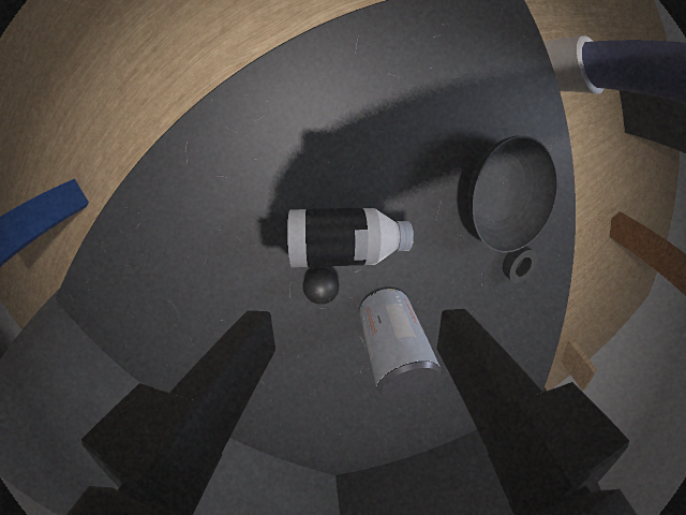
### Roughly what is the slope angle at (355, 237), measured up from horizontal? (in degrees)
23

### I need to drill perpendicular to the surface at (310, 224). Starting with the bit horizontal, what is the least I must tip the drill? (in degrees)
40

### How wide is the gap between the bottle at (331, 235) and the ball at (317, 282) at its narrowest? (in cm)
1.4

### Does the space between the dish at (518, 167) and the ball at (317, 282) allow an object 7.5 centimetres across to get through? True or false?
True

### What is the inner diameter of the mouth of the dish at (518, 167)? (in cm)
13.1

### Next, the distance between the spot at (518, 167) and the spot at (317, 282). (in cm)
27.3

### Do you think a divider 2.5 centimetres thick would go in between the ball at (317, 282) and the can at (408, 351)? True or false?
True

